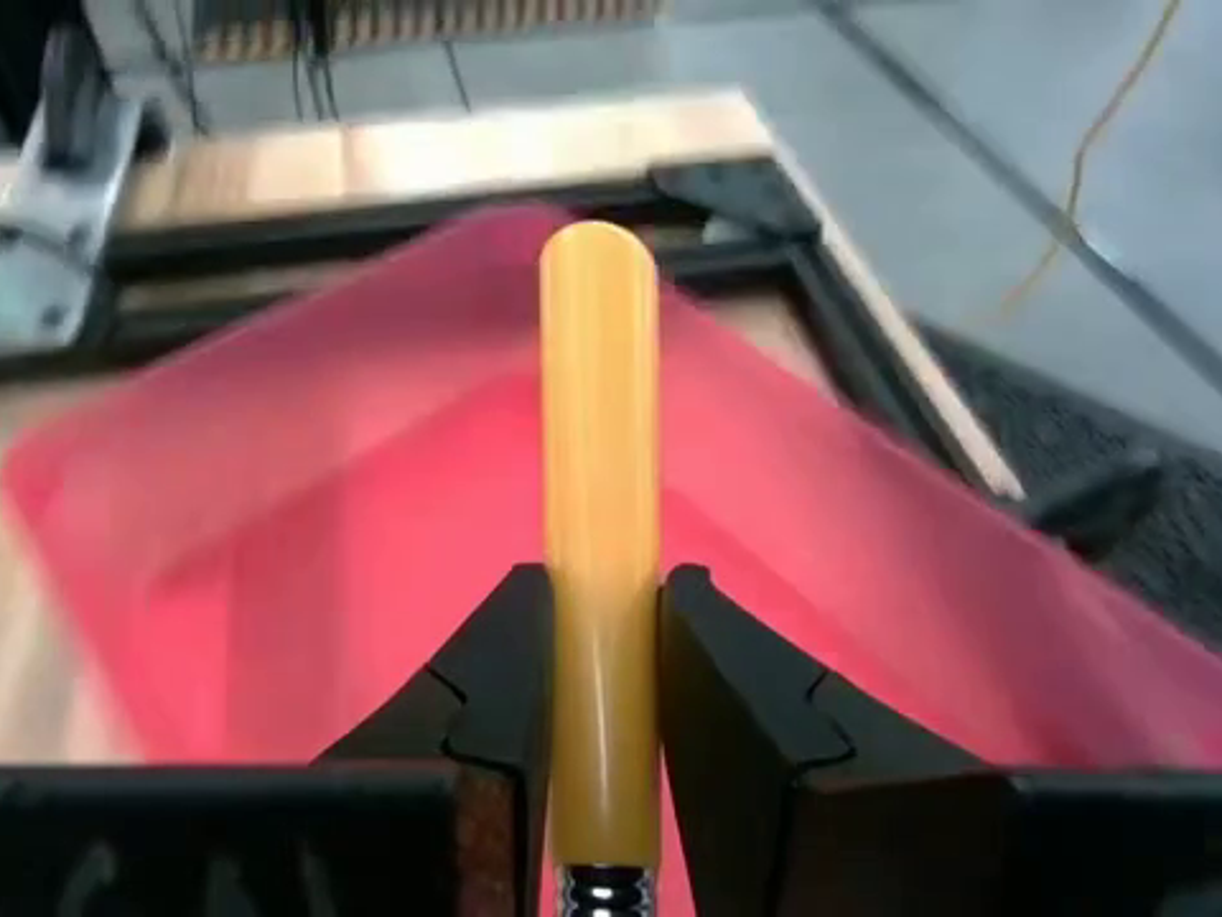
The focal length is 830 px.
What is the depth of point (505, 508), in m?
0.287
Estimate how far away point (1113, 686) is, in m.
0.201
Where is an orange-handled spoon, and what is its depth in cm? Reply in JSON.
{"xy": [594, 485], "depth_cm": 10.4}
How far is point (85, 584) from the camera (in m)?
0.234
